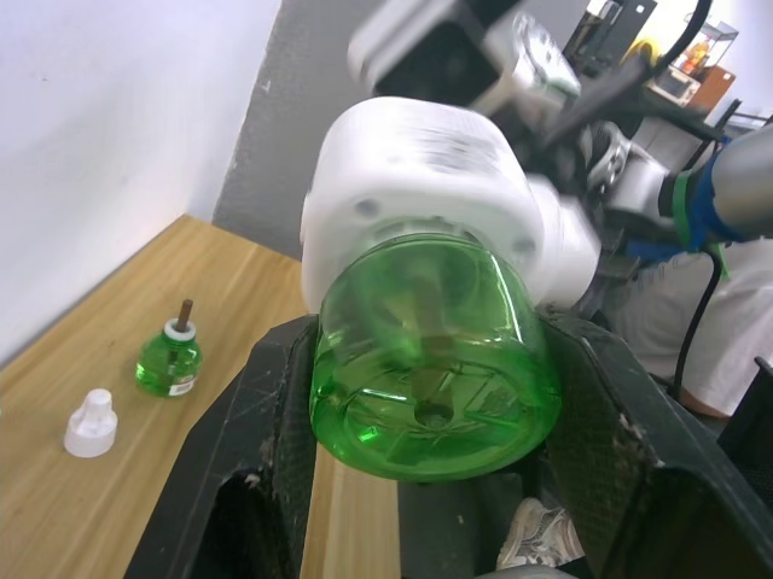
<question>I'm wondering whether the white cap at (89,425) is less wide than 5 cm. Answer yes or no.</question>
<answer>Yes</answer>
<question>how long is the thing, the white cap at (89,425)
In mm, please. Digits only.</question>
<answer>43</answer>
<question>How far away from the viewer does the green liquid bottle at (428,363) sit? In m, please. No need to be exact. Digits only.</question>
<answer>0.07</answer>
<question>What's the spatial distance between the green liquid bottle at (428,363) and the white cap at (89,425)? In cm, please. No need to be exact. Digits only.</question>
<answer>28</answer>
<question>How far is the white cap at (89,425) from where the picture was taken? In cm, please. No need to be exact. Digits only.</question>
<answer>28</answer>
